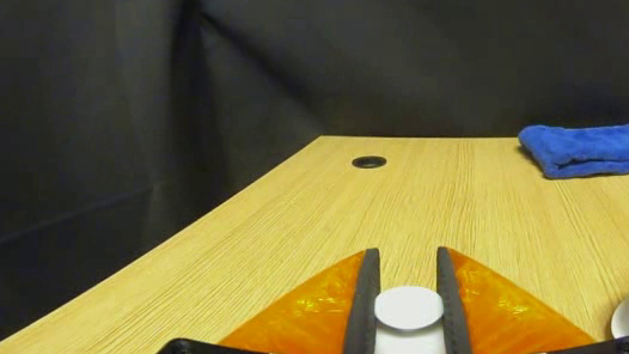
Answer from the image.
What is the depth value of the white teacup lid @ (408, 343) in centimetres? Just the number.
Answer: 10.3
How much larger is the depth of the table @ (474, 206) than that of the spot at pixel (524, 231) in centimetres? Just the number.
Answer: 8.1
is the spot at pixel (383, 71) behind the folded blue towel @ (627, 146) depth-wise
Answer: yes
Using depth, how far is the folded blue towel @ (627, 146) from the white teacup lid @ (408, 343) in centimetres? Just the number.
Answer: 57.5
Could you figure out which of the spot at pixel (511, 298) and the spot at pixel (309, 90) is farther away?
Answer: spot at pixel (309, 90)
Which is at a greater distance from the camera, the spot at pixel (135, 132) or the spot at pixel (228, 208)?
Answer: spot at pixel (135, 132)
